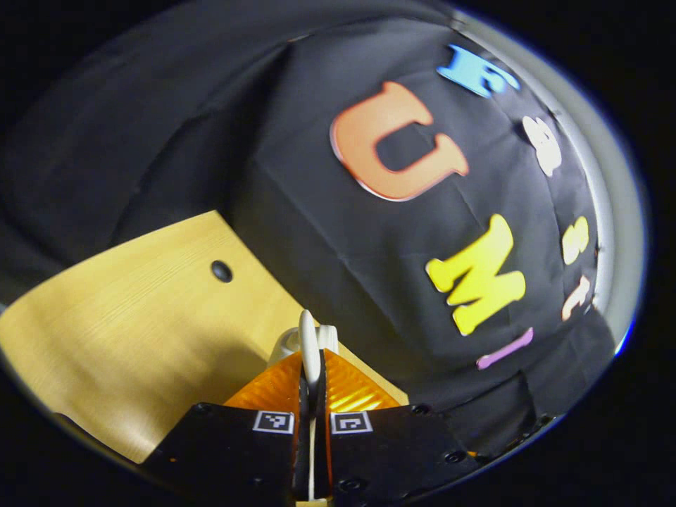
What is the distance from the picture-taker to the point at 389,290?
552 mm

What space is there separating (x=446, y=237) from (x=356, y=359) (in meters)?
0.488

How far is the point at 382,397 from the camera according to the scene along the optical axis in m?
0.079

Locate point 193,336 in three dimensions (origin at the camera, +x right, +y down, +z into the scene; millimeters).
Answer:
(-197, 131, 242)

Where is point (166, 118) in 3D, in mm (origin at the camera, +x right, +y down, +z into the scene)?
(-367, -345, 290)

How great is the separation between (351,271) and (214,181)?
0.417 m

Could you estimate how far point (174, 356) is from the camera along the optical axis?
0.191m

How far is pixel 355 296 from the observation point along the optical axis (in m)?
0.560

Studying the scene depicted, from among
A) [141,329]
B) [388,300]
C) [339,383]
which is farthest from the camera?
[388,300]

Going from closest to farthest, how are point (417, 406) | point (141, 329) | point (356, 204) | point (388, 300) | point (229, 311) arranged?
1. point (417, 406)
2. point (141, 329)
3. point (229, 311)
4. point (356, 204)
5. point (388, 300)

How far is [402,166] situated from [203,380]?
568 mm

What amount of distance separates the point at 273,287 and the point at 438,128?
592mm

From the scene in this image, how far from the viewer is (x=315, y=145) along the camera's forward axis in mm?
427

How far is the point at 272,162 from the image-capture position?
435 mm

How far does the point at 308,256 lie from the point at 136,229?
508 mm

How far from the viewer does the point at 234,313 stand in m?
0.349

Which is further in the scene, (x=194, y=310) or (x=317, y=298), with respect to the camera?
(x=317, y=298)

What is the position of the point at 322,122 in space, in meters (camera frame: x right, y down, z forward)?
(-0.028, -0.323, 0.406)

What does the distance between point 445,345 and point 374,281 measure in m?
0.387

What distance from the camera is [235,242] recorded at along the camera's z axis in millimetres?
481

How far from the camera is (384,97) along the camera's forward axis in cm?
38.6

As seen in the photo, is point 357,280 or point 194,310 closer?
point 194,310

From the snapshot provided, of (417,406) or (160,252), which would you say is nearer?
(417,406)
